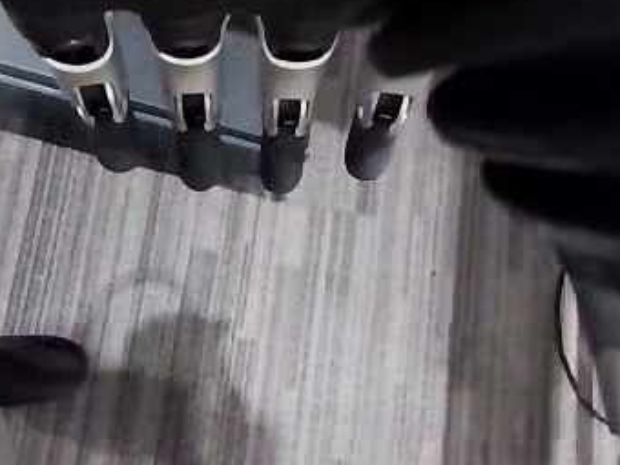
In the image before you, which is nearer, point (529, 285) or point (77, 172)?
point (77, 172)

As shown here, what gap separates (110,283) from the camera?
57.3cm

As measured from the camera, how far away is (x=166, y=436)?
55.0 centimetres

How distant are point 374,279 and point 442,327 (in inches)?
4.21

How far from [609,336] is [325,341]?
0.562 meters

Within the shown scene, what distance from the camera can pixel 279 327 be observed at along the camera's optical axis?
0.625 meters

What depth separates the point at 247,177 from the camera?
65.9 centimetres

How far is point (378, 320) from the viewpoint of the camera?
66.8cm

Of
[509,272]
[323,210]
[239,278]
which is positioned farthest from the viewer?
[509,272]

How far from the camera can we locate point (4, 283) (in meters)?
0.536

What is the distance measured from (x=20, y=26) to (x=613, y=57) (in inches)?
3.49

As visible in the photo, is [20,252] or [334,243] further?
[334,243]

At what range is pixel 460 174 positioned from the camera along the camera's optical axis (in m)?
0.761

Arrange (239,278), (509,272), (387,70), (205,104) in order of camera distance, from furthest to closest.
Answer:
(509,272), (239,278), (205,104), (387,70)

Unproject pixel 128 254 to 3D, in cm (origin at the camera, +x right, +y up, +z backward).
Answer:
(-19.7, -2.3, -58.8)

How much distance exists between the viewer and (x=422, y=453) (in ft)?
2.123

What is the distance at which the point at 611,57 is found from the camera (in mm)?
65

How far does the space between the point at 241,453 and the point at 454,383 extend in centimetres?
28.2

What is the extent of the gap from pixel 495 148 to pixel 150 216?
22.23 inches

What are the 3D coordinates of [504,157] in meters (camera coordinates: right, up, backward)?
(0.027, 0.010, -0.081)

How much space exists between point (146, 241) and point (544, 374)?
0.536 m

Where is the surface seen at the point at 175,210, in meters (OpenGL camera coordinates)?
(-0.151, 0.024, -0.619)

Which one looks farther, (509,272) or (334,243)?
(509,272)
